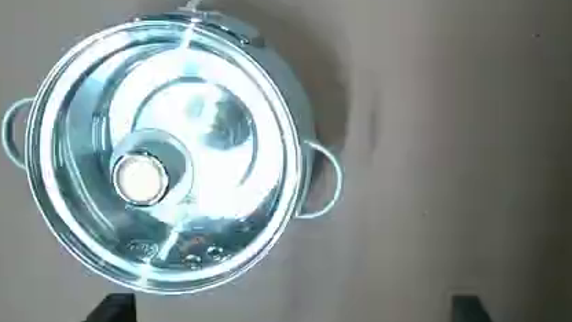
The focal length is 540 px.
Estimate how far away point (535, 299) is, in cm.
61.2
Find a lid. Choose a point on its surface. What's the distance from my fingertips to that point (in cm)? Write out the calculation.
Where the fingertips would meet: at (297, 303), depth ~ 15.6 cm
Lid: at (165, 150), depth ~ 42.9 cm
Forward = object depth - fingertip depth = 42.9 - 15.6 = 27.3 cm
Right of the fingertips ~ -12.0 cm
Down from the fingertips ~ -3.4 cm
Distance = sqrt(forward**2 + right**2 + down**2) = sqrt(27.3**2 + (-12.0)**2 + (-3.4)**2) = 30.0 cm
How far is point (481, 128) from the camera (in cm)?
58.6
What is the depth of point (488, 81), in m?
0.578
